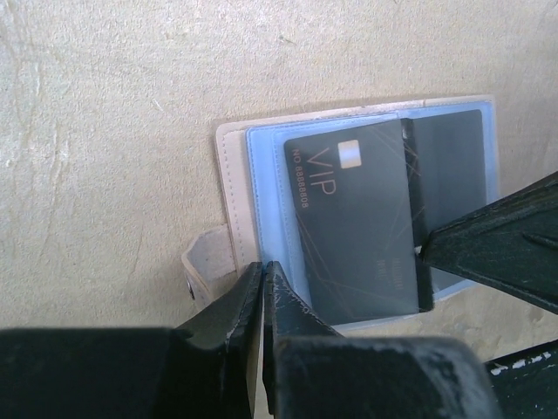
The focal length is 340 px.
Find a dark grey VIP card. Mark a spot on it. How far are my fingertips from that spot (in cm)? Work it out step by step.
Where the fingertips would meet: at (264, 269), depth ≈ 14.8 cm
Dark grey VIP card: at (351, 176), depth ≈ 15.4 cm
Forward = object depth − fingertip depth = 15.4 − 14.8 = 0.6 cm
Right of the fingertips ≈ 3.9 cm
Down from the fingertips ≈ -4.1 cm
Total distance = √(forward² + right² + down²) = √(0.6² + 3.9² + (-4.1)²) = 5.7 cm
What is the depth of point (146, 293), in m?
0.140
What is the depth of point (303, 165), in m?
0.150
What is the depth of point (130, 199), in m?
0.134
